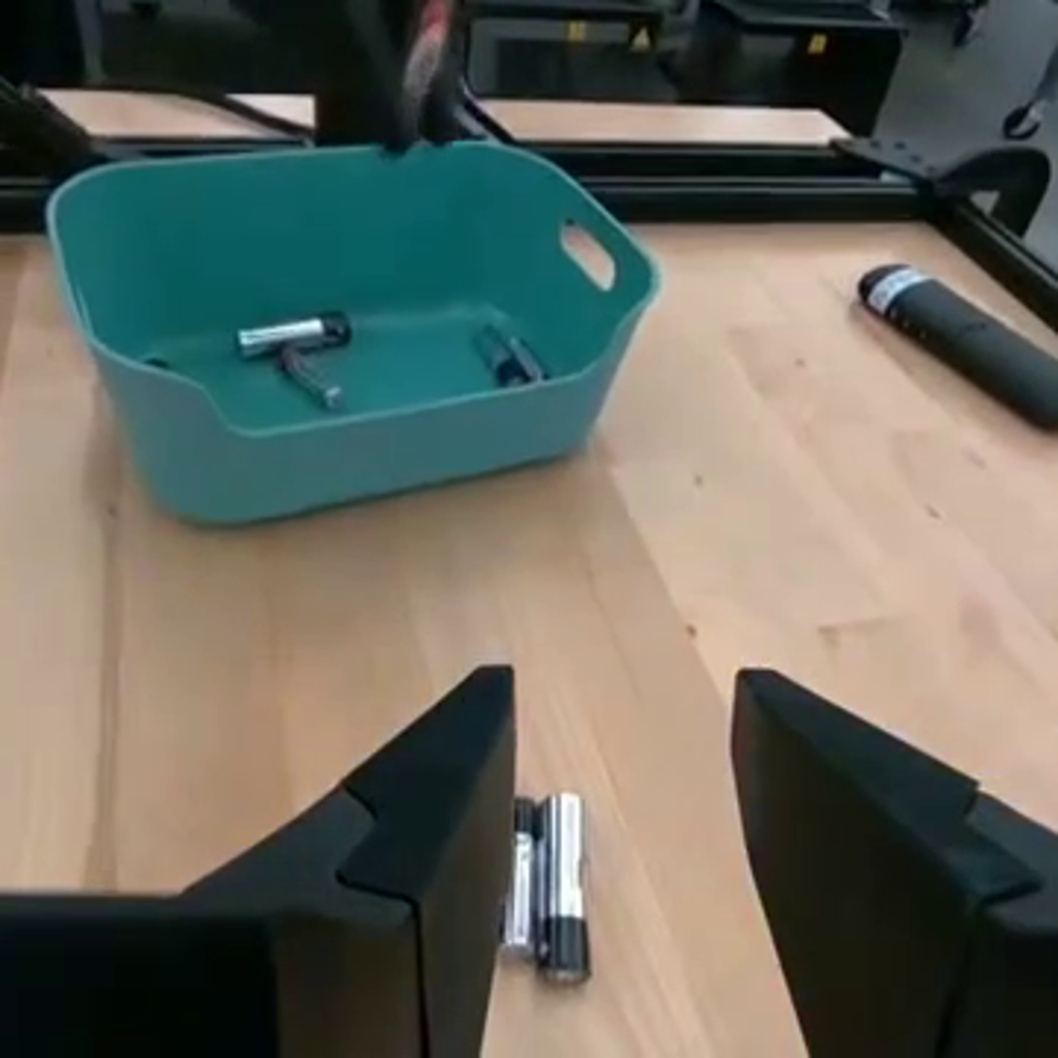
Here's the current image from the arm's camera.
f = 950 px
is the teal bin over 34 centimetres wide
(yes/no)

No

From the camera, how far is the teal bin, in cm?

Approx. 40.6 centimetres

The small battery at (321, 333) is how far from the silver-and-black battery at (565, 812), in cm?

Approx. 25.3 centimetres

